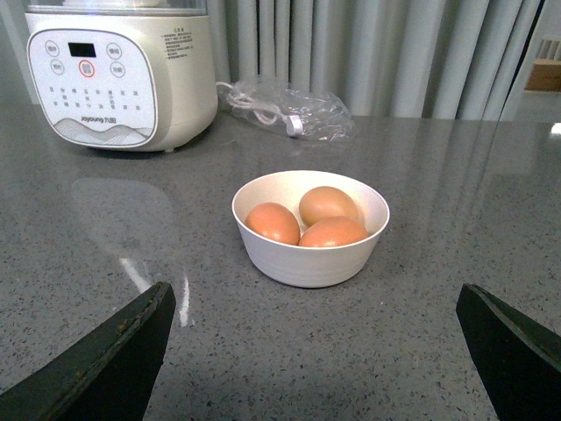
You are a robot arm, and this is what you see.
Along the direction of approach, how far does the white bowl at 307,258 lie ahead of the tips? 10.3 centimeters
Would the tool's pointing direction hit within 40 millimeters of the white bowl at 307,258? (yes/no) No
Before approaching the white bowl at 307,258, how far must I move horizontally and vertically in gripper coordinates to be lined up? 0.8 centimeters right / 6.5 centimeters down
